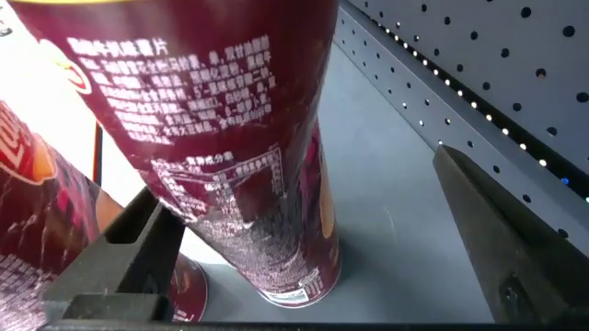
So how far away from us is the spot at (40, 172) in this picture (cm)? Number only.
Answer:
9.6
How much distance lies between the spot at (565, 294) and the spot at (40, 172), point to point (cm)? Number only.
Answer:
14.5
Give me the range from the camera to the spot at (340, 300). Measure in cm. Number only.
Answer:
20.7
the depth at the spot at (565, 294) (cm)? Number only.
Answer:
6.3
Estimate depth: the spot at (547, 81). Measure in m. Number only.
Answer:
0.168
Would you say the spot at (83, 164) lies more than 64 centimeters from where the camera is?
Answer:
no
